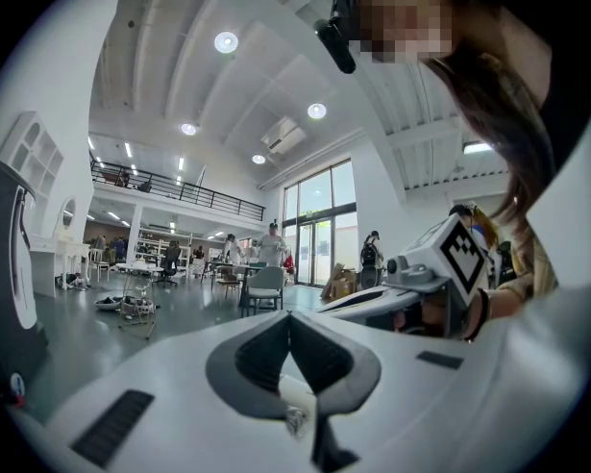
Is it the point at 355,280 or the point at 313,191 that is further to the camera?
the point at 313,191

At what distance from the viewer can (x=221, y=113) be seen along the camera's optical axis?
398.4cm

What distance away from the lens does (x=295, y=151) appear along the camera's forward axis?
18.179 feet

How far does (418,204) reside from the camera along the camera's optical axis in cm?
272.0

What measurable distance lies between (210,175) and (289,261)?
5.199m

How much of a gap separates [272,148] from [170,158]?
5.191 meters

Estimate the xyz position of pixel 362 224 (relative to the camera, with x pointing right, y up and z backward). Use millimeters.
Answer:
(1781, 323, -3650)

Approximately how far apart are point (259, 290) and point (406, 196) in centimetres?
353.0

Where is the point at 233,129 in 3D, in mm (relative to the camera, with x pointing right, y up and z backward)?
(-2409, 4263, -4673)

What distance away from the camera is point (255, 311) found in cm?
187.7

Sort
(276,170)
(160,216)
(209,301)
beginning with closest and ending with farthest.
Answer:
(209,301), (160,216), (276,170)

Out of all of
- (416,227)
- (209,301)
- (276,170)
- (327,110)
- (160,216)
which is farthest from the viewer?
(276,170)

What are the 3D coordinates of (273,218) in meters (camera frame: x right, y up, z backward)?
(-1.020, 0.827, -6.591)

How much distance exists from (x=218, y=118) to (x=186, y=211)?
373.4 cm

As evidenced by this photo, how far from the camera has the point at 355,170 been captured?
3988 mm

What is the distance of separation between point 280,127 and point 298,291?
5.181 m

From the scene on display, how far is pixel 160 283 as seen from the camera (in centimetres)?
282.1

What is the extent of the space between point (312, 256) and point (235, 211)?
12.952ft

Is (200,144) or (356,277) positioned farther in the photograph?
(200,144)

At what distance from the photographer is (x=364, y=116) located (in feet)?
4.071

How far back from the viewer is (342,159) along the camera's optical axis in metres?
4.482

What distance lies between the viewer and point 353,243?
409.7 cm

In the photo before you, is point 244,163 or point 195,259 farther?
point 244,163
